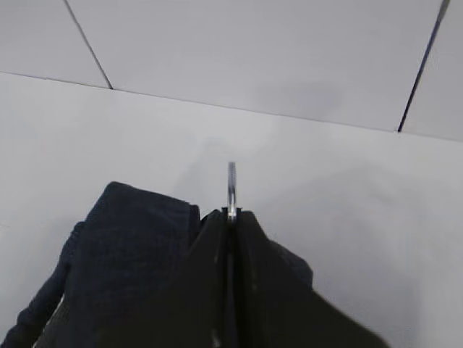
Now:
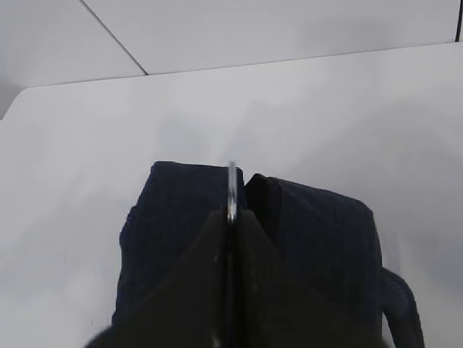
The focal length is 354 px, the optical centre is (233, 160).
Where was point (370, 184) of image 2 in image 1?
[303, 242]
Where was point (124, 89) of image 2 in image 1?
[82, 96]
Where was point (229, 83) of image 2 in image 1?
[191, 117]
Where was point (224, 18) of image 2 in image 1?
[201, 57]
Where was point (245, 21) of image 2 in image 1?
[220, 65]
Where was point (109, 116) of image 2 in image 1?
[59, 119]
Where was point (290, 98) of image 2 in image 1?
[246, 145]
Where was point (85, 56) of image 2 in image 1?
[49, 53]
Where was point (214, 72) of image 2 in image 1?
[178, 103]
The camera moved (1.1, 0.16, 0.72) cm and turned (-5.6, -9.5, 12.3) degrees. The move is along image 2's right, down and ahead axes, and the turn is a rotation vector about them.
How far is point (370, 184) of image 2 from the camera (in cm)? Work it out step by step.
Match in image 1: (303, 242)
Lens distortion: small
Corrected for the turn = (303, 242) rotated by (5.6, 9.5, -12.3) degrees = (378, 186)
Parallax in x = 378 − 370 = 8 px, too small to triangulate
Depth by eye ≈ 32.2 cm
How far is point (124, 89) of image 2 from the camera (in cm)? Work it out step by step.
Match in image 1: (82, 96)
Lens distortion: small
Corrected for the turn = (82, 96) rotated by (5.6, 9.5, -12.3) degrees = (132, 91)
Parallax in x = 132 − 124 = 8 px, too small to triangulate
Depth by eye ≈ 53.8 cm
